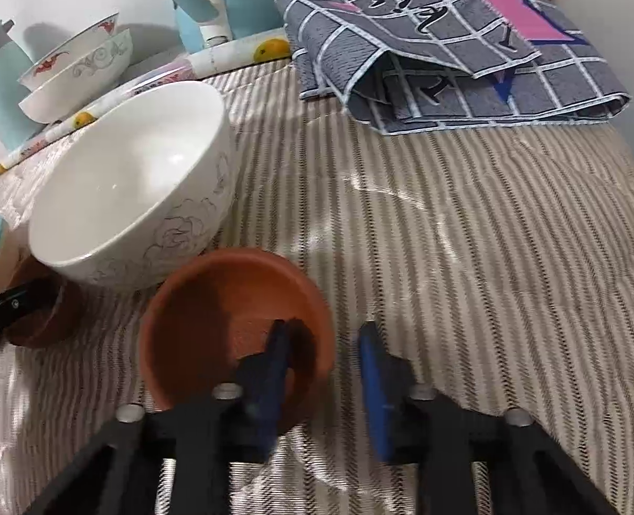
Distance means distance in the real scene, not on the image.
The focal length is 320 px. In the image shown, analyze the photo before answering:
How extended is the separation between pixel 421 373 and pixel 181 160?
0.542ft

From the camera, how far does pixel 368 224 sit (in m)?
0.154

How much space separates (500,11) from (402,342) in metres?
0.268

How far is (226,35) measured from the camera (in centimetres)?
26.8

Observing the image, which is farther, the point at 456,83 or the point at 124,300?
the point at 456,83

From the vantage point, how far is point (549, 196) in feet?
0.474

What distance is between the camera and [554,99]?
166 millimetres

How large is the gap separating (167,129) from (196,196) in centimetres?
8.8

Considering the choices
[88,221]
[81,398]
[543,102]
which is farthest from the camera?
[543,102]

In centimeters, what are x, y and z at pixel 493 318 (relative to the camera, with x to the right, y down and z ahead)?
(7.4, 2.6, 11.9)

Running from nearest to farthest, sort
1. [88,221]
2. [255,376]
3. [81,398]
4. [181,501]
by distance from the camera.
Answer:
1. [181,501]
2. [255,376]
3. [81,398]
4. [88,221]

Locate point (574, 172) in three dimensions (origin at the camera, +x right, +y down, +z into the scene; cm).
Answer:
(16.3, -5.3, 15.1)

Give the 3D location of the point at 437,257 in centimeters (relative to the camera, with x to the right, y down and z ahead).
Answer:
(5.4, 0.0, 13.9)

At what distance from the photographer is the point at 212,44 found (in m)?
0.273

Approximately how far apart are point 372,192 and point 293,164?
0.175 feet

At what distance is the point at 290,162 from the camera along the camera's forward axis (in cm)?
18.7

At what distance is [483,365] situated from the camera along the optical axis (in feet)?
0.362

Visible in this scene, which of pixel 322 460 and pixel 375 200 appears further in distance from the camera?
pixel 375 200

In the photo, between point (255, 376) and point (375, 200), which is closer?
point (255, 376)

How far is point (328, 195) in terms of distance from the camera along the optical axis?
0.550ft

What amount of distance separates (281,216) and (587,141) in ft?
0.739

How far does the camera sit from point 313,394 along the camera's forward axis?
0.096 m

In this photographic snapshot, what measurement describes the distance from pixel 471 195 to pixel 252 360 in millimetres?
133
